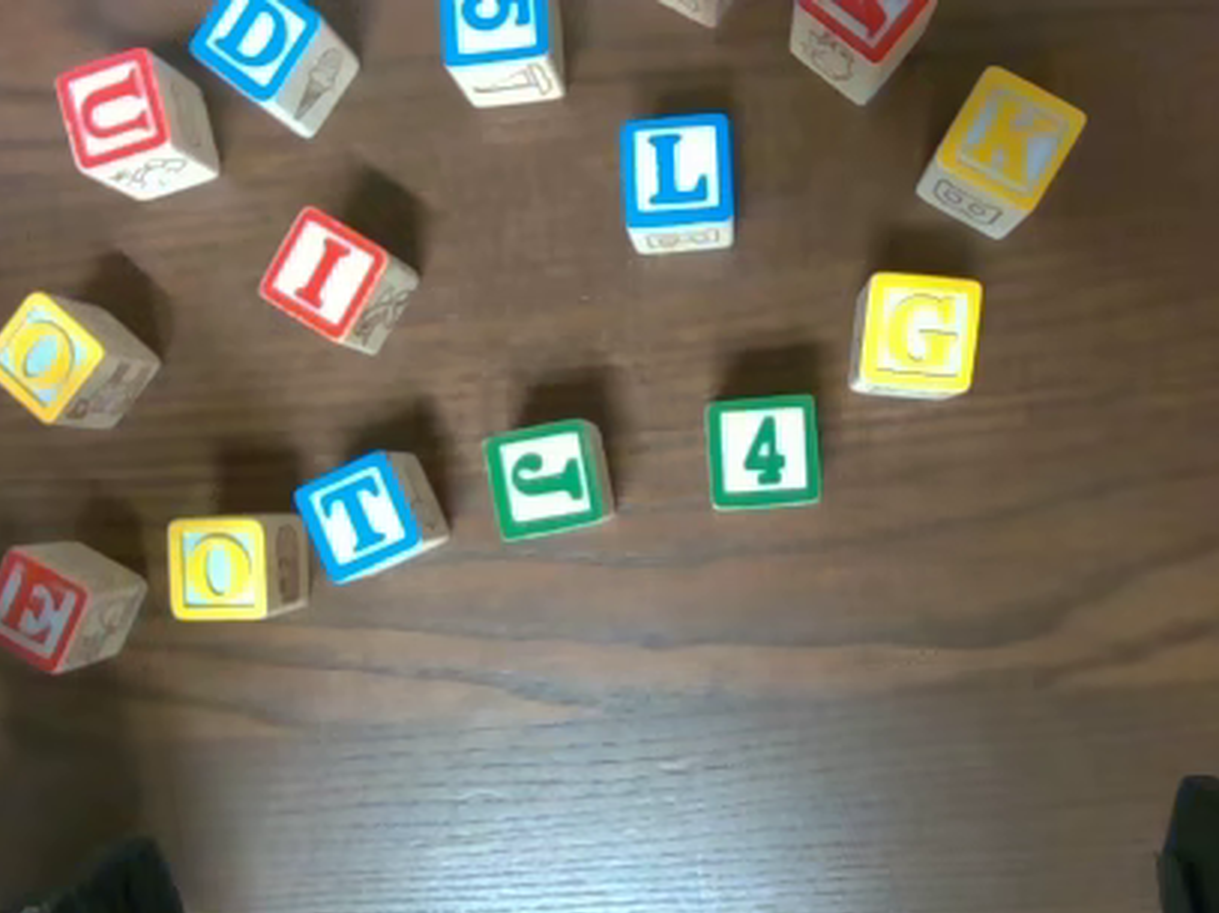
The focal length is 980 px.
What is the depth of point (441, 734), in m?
0.314
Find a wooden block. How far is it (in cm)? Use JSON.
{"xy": [127, 100], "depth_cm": 28.2}
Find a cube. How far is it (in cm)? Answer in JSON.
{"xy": [372, 513], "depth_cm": 28.1}
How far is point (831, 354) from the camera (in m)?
0.297
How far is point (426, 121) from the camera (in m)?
0.305
